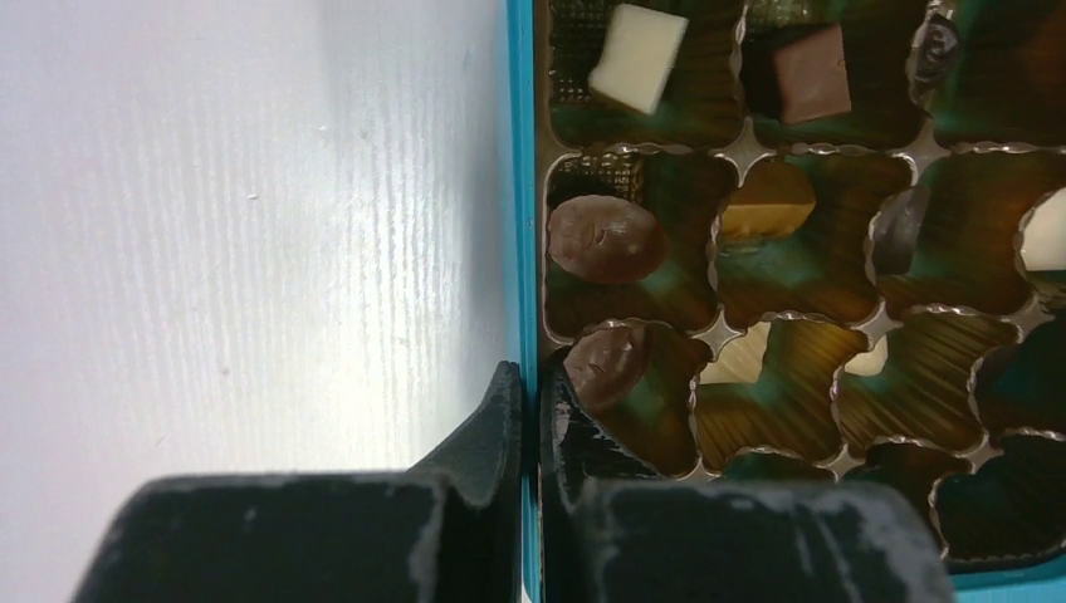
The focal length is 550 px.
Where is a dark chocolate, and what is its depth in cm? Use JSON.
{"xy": [609, 245], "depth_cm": 15.2}
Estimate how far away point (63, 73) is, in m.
0.146
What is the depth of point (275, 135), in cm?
15.6
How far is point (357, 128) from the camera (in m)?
0.157
